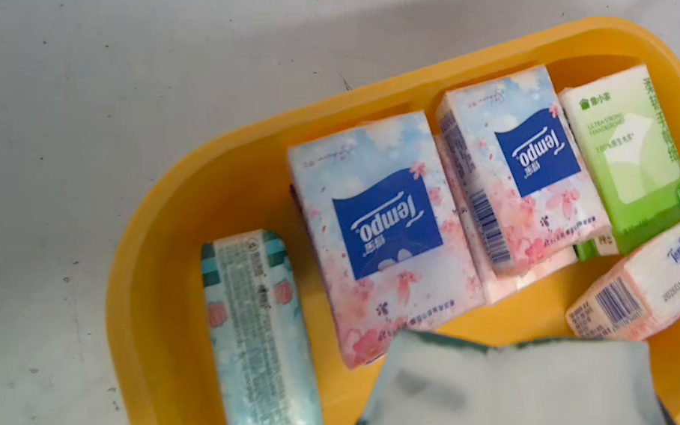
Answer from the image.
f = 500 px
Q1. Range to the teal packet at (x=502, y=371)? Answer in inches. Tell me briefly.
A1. The camera is 3.0 inches from the teal packet at (x=502, y=371).

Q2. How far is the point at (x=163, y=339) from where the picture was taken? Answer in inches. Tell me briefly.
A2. The point at (x=163, y=339) sits about 7.1 inches away.

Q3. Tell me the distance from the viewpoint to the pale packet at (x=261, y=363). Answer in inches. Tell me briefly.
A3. It's about 7.1 inches away.

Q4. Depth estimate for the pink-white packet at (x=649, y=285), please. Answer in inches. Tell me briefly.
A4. The camera is 7.0 inches from the pink-white packet at (x=649, y=285).

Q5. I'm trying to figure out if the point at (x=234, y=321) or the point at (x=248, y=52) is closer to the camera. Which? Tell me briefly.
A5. The point at (x=234, y=321) sits closer.

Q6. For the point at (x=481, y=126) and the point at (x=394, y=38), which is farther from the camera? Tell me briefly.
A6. Probably the point at (x=394, y=38).

